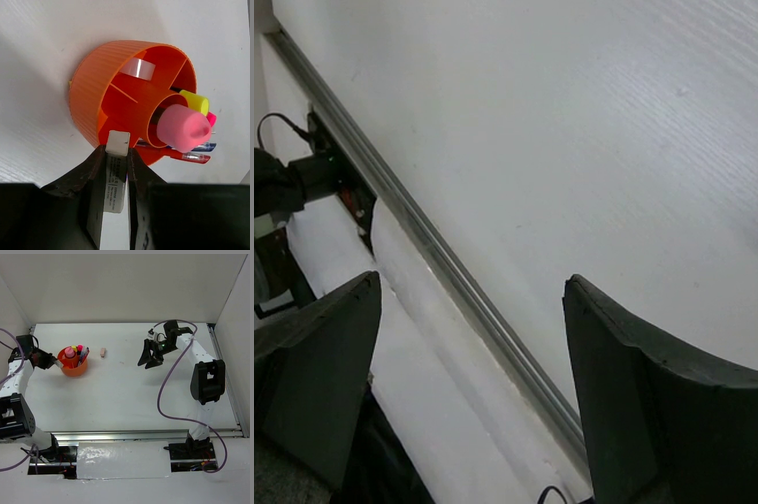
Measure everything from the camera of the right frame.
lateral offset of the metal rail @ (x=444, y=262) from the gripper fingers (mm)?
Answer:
44mm left.
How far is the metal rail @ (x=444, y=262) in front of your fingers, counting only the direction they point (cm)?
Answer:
20.9cm.
